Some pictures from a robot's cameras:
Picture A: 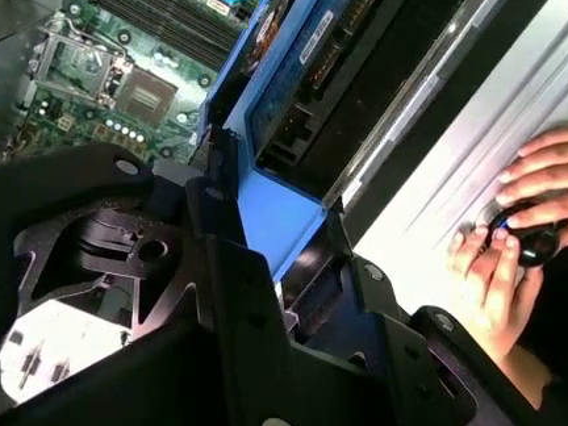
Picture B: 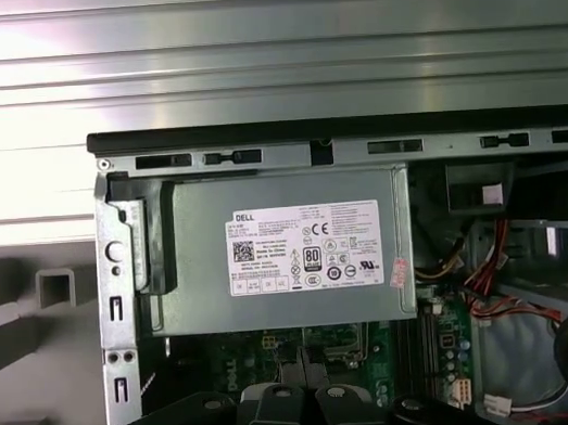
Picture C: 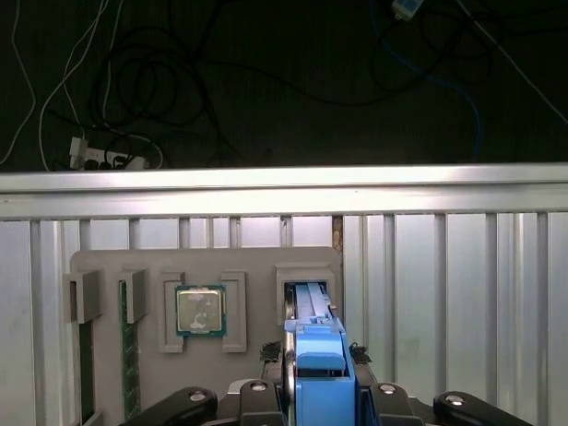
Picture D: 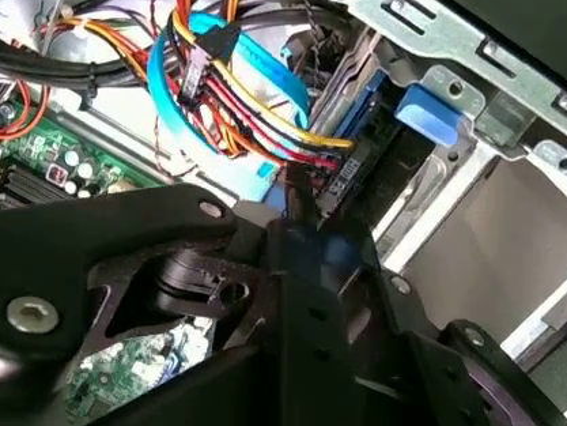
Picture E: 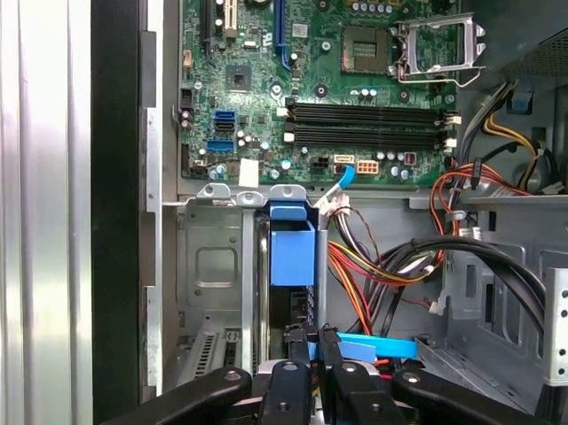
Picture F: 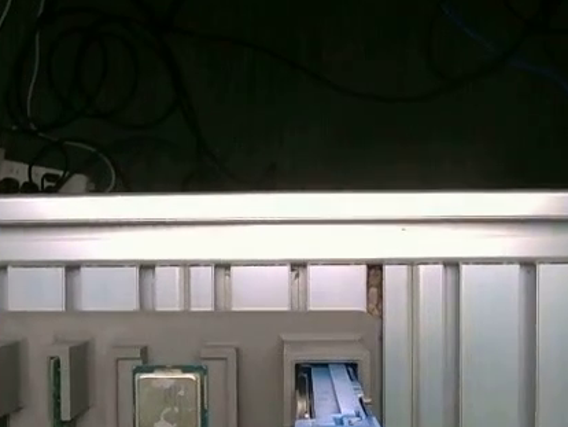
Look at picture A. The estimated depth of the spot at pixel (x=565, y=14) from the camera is 18.5 inches.
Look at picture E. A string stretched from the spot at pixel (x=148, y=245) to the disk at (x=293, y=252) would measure 2.5 inches.
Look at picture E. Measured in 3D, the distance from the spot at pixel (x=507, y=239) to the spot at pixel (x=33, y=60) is 16.1 inches.
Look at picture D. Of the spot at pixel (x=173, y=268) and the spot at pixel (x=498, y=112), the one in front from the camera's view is the spot at pixel (x=173, y=268).
